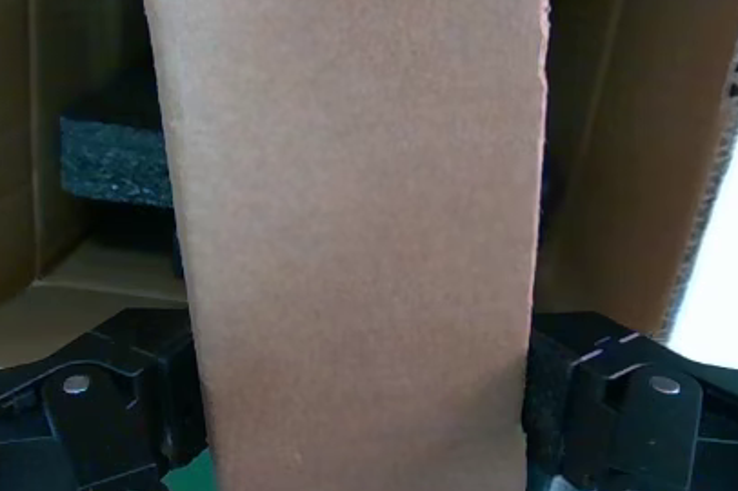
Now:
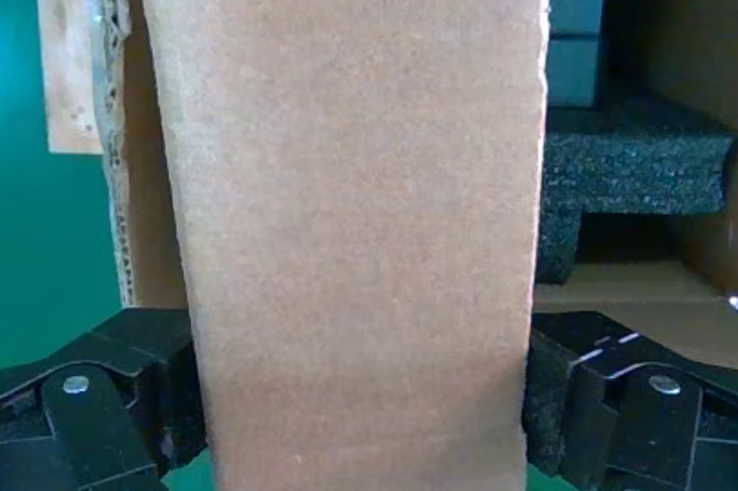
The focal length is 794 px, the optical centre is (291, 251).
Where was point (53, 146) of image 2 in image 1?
out of view
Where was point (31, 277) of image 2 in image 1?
out of view
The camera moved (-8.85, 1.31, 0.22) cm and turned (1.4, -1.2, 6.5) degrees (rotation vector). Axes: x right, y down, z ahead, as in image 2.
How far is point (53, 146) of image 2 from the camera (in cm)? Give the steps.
In image 1: out of view, so can't triangulate
Depth ≈ 108.2 cm
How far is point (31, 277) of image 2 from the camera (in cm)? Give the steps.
In image 1: out of view, so can't triangulate
Depth ≈ 118.1 cm
